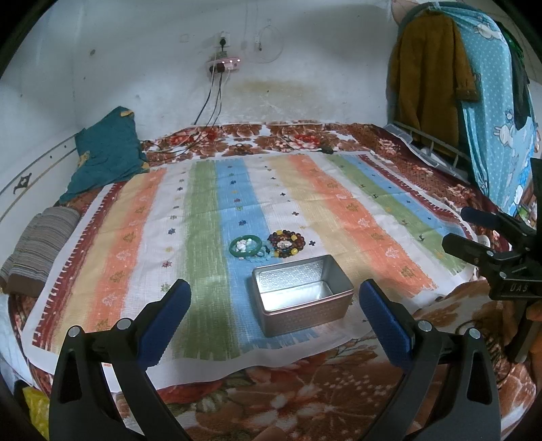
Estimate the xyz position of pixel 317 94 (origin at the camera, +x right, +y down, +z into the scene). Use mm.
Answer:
(265, -792, 1081)

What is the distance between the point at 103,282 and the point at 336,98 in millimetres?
1440

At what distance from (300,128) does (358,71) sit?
23.77 inches

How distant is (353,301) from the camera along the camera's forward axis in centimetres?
33.9

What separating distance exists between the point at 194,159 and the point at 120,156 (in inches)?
15.23

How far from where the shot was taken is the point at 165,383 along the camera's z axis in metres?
0.190

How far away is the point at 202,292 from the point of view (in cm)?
35.3

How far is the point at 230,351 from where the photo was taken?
25.5 cm

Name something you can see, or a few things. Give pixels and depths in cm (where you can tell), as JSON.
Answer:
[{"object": "open silver tin box", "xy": [301, 299]}, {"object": "multicoloured bead bracelet", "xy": [286, 243]}, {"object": "teal cushion", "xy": [108, 152], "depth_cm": 72.6}, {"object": "striped folded cloth", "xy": [40, 237]}, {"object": "green bangle", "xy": [246, 246]}]

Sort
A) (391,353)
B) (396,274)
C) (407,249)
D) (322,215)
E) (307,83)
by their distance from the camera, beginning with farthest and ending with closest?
(307,83) → (322,215) → (407,249) → (396,274) → (391,353)

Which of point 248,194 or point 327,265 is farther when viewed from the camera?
point 248,194

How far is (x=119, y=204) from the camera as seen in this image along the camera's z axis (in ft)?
1.900

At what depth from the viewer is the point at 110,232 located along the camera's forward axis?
18.38 inches

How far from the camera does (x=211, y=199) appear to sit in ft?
2.009

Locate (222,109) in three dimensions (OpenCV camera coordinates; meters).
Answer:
(-0.292, -0.647, 1.021)

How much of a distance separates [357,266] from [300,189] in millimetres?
339

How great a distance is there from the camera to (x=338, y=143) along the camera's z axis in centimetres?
106.6

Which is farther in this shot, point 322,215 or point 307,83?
point 307,83
